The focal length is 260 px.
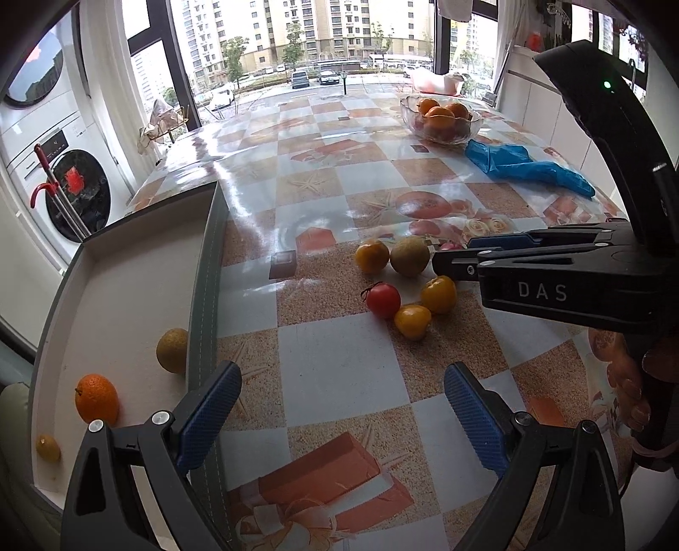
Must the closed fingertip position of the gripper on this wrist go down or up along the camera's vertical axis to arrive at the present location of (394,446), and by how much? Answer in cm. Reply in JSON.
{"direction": "down", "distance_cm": 4.3}

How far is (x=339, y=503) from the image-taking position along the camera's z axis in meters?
0.095

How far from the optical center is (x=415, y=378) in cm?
13.3

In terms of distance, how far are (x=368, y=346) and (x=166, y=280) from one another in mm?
174

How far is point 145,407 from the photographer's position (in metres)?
0.122

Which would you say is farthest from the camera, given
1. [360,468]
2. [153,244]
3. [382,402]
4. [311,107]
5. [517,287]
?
[311,107]

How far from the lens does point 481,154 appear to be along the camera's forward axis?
25.8 centimetres

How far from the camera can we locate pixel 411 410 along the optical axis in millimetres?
122

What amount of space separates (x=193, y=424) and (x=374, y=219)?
0.193m

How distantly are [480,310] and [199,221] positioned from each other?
0.259 m

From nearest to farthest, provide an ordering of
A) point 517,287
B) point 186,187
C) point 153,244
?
1. point 517,287
2. point 153,244
3. point 186,187

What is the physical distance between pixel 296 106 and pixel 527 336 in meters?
0.588

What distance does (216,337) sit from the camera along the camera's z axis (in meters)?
0.153

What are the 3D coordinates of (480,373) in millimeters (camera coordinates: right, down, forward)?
(79, 47, 130)

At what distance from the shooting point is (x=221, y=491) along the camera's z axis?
0.092 meters

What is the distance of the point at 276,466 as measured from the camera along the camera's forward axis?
10.8 centimetres

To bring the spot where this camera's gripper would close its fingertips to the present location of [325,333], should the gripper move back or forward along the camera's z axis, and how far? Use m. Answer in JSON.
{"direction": "forward", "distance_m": 0.023}

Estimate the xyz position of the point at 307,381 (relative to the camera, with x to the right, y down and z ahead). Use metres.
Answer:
(-0.019, 0.050, 0.136)

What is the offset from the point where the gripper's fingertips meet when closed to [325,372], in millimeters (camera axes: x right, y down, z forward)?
(-9, 10, 8)

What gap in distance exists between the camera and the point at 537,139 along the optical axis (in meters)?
0.349

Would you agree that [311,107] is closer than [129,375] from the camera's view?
No

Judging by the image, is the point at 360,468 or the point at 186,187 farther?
the point at 186,187

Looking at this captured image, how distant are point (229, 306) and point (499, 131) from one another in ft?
1.708

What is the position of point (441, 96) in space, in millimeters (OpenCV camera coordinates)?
(251, -492, 491)

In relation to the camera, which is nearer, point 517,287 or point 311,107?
point 517,287

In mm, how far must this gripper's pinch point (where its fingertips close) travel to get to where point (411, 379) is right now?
40
